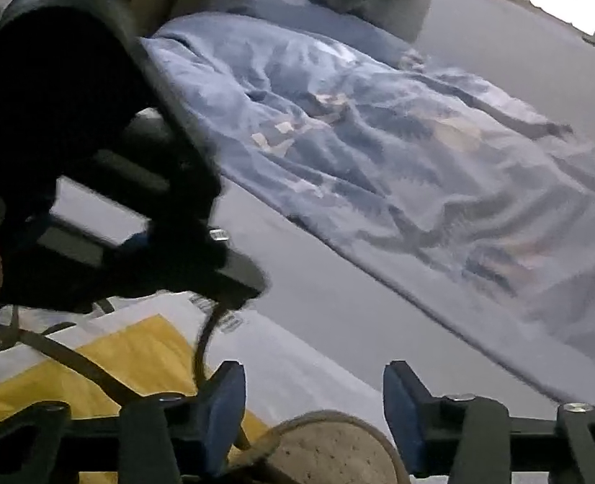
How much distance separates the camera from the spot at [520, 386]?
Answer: ~50.2cm
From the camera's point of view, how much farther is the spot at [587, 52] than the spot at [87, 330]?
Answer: ~87.3cm
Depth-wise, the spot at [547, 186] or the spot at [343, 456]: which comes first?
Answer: The spot at [343, 456]
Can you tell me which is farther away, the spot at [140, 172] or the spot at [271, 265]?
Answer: The spot at [271, 265]
